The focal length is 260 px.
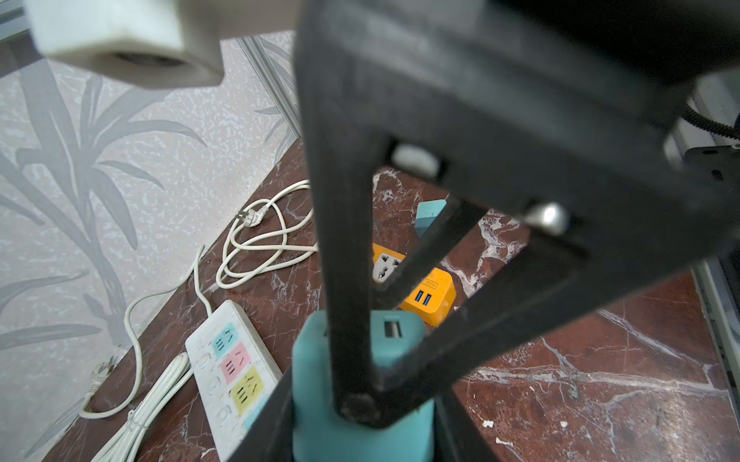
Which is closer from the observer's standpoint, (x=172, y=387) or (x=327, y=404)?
(x=327, y=404)

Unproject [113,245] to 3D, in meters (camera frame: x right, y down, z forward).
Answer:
(-0.450, 0.025, 0.456)

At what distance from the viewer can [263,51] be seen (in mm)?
640

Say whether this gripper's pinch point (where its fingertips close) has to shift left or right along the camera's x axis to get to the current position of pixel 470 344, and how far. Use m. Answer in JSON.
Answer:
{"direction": "right", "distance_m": 0.022}

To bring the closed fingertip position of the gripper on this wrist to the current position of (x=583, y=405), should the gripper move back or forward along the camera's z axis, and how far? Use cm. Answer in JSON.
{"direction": "forward", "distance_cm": 11.2}

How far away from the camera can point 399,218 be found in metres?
0.41

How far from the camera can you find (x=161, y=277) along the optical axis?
1.693 feet

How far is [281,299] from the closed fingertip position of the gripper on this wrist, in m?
0.33

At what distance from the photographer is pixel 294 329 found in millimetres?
350

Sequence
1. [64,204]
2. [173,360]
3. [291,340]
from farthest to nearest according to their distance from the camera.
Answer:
1. [64,204]
2. [173,360]
3. [291,340]

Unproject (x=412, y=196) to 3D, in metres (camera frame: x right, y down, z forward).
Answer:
(0.071, -0.050, 0.423)

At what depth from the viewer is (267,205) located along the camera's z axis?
1.772 feet

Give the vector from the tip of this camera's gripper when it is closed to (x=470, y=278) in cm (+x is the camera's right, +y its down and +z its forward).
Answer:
(11.9, 0.2, 20.9)

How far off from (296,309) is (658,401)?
364 mm

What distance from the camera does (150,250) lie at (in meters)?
0.50

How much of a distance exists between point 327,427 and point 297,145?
72.3cm

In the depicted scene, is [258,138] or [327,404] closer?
[327,404]

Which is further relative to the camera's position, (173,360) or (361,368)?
(173,360)

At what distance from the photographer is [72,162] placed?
1.350 ft

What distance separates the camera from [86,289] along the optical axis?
43.0 cm

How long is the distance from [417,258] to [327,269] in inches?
2.50

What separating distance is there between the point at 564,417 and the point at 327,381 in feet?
0.78

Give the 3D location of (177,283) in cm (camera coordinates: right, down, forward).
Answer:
(-39.9, 10.4, 54.0)

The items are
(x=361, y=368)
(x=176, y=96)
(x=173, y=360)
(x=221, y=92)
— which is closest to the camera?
(x=361, y=368)

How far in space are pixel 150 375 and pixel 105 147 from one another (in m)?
0.36

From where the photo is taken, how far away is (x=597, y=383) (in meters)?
0.21

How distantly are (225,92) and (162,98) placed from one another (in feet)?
0.44
